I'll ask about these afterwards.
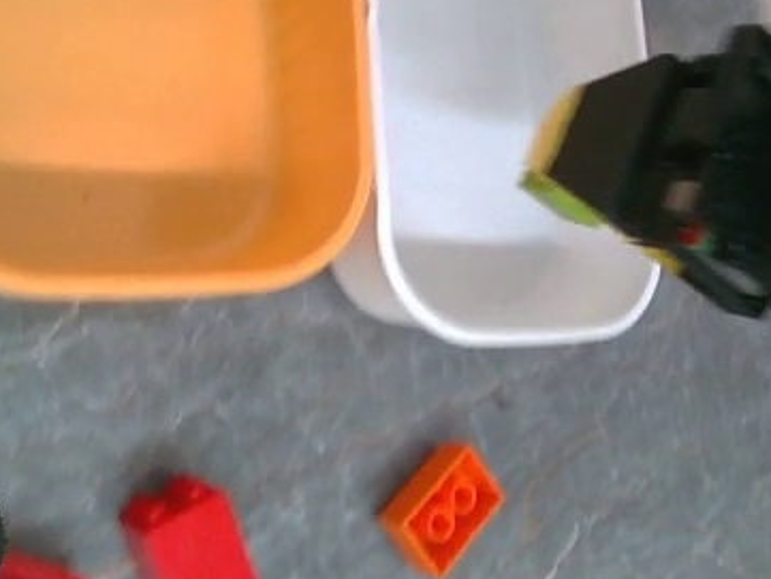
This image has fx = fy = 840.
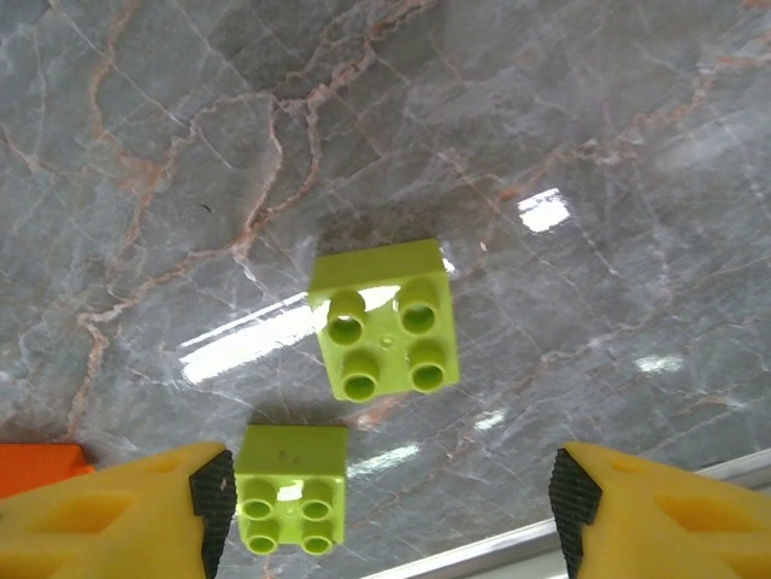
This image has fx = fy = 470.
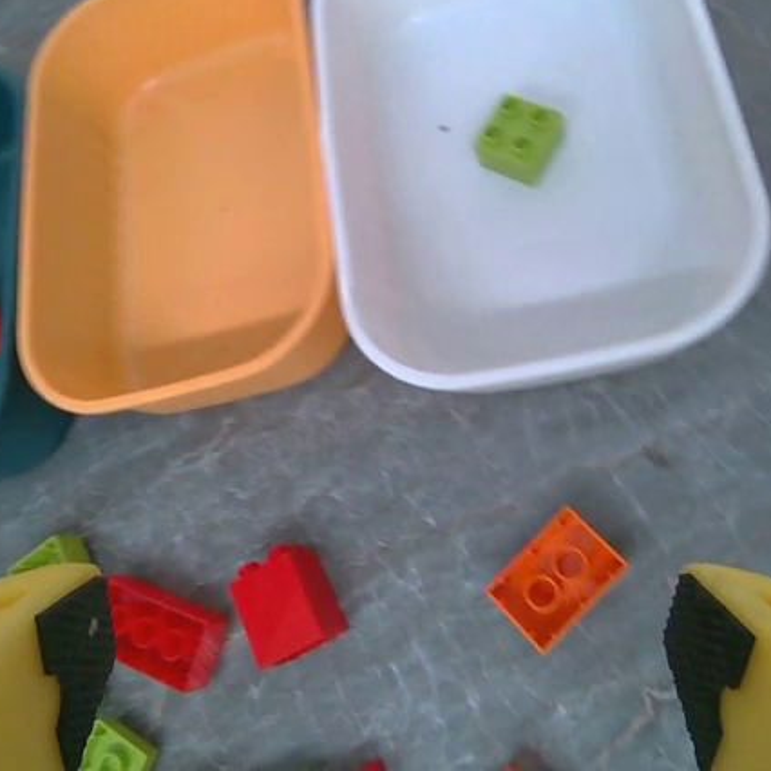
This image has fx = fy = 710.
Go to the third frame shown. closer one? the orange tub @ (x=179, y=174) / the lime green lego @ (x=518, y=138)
the lime green lego
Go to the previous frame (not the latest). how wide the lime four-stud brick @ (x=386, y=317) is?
3.1 centimeters
